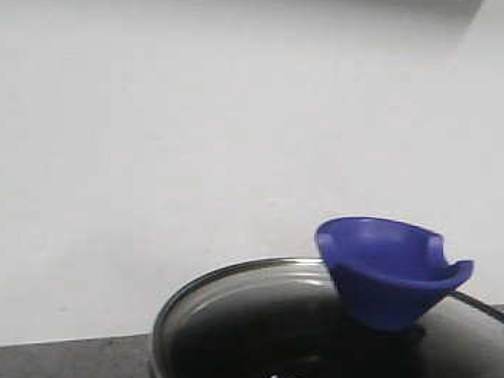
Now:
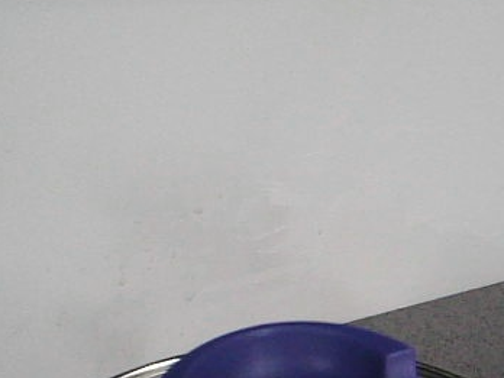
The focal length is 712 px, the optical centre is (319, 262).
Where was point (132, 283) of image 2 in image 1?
[214, 252]
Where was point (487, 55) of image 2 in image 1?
[498, 123]
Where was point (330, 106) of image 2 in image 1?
[379, 142]
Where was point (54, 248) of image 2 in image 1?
[167, 214]
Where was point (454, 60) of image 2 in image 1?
[473, 122]
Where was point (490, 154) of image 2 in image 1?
[492, 199]
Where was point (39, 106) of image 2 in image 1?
[181, 110]
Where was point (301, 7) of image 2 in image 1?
[370, 68]
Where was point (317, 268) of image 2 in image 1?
hidden
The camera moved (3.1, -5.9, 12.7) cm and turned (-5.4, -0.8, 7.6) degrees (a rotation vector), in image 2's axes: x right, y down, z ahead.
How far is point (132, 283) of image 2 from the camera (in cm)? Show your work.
In image 1: (214, 252)
Lens distortion: small
Corrected for the turn = (214, 252) rotated by (5.4, 0.8, -7.6) degrees = (219, 198)
Disparity in x = 219 - 132 = 87 px
Pixels from centre = 219 - 319 = -100 px
Depth = (focal length * move right - pixels from centre * move ahead) / disparity = (712 * 3.1 - (-100) * 12.7) / 87 = (2207.2 - (-1270)) / 87 = 3477.2 / 87 = 40.0 cm
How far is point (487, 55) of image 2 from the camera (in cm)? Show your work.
In image 1: (498, 123)
Lens distortion: small
Corrected for the turn = (498, 123) rotated by (5.4, 0.8, -7.6) degrees = (488, 27)
Disparity in y = 27 - 55 = -28 px
Pixels from centre = 27 - 262 = -235 px
Depth = (focal length * move down - pixels from centre * move ahead) / disparity = (712 * (-5.9) - (-235) * 12.7) / (-28) = (-4200.8 - (-2984.5)) / (-28) = -1216.3 / (-28) = 43.4 cm
